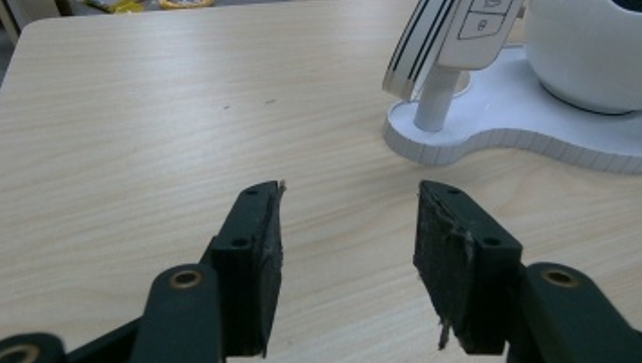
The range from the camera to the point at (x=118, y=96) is 11.6 inches.
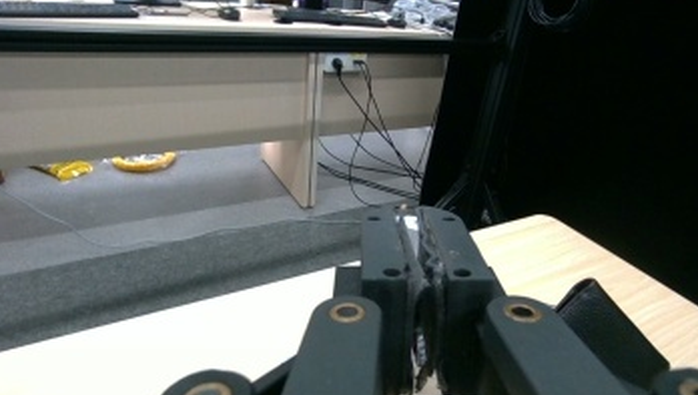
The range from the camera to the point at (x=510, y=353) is 2.4 inches.
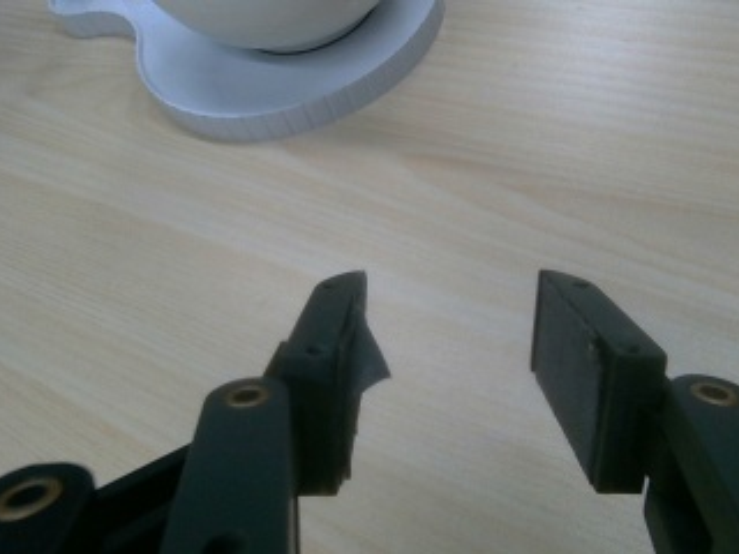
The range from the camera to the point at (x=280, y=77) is 9.4 inches.
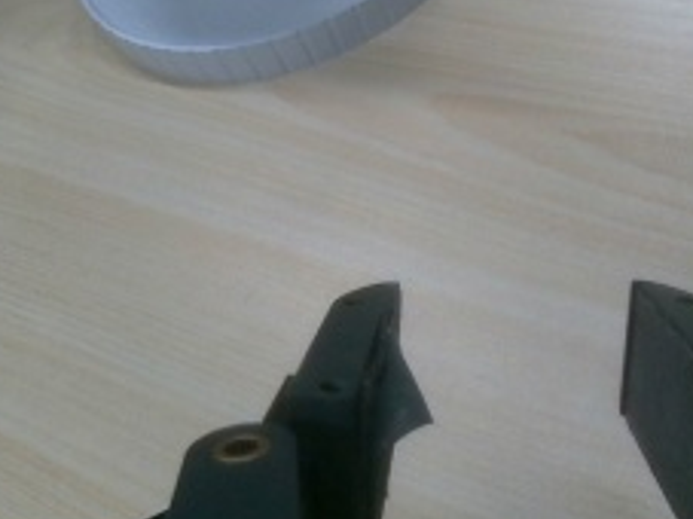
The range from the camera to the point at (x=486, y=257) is 7.1 inches.
